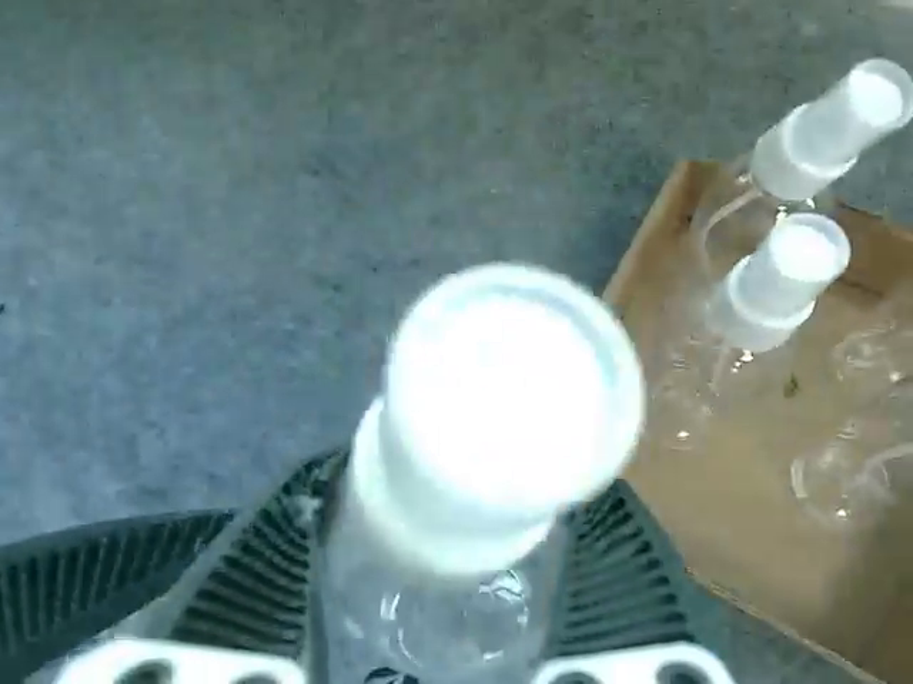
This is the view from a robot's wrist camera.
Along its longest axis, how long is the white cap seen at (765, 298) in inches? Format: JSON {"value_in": 1.7}
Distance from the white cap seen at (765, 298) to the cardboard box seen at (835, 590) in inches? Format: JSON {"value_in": 5.8}
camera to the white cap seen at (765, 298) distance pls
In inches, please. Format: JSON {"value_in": 6.7}
